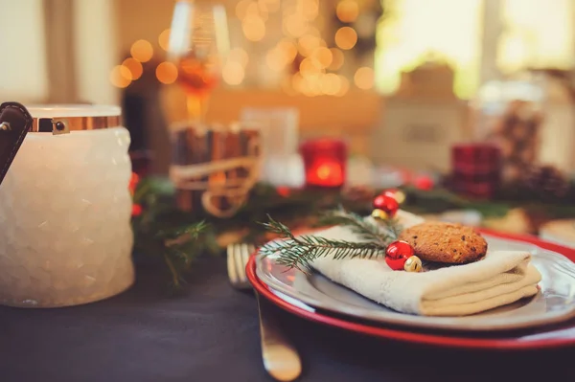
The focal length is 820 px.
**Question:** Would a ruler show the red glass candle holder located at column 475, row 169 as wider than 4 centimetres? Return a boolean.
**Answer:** true

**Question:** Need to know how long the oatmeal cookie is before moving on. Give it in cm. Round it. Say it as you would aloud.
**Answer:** six centimetres

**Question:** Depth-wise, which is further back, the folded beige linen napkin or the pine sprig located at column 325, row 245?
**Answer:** the pine sprig

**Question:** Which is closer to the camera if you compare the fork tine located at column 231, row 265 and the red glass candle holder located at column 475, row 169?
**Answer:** the fork tine

